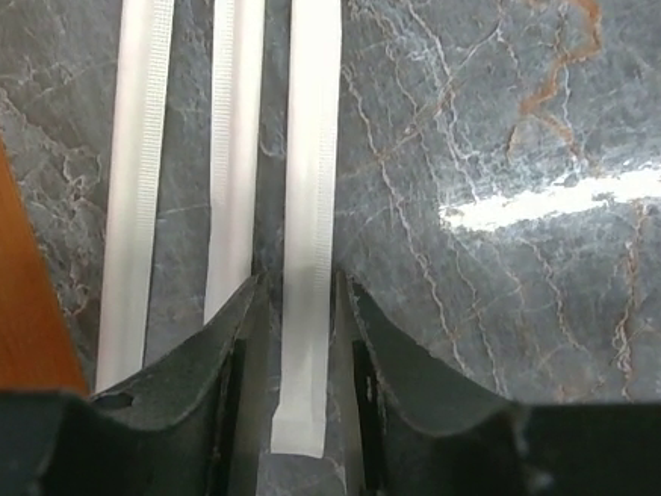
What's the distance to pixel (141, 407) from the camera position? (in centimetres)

7.1 centimetres.

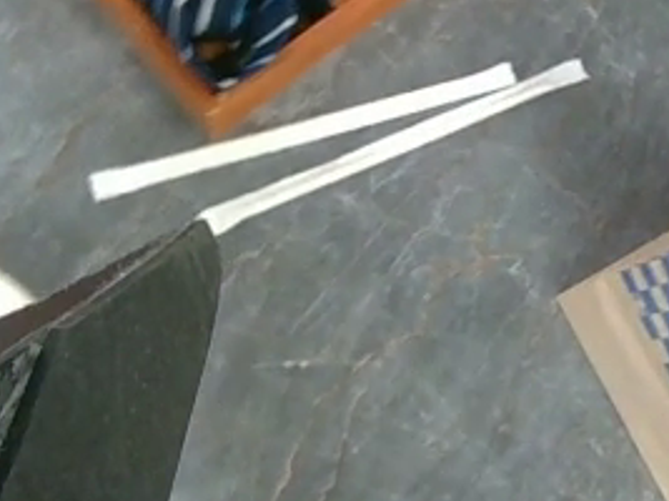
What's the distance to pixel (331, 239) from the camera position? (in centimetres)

54.7 centimetres.

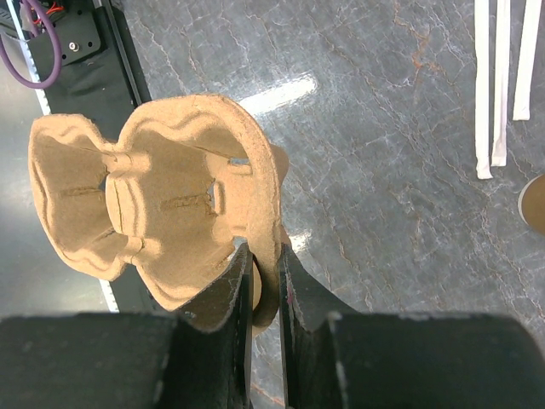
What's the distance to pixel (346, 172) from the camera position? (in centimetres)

37.0 centimetres.

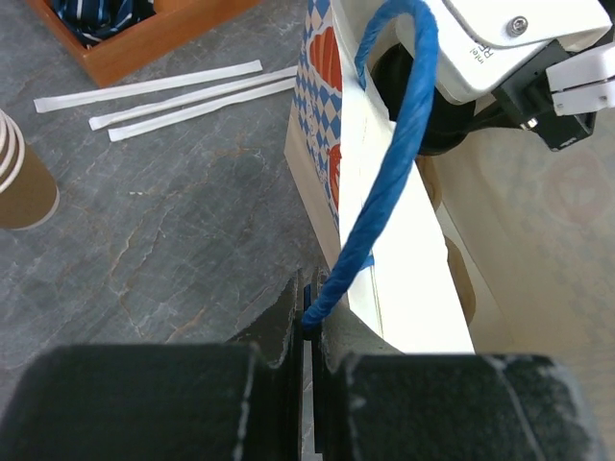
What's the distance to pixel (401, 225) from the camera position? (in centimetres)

16.7 centimetres.

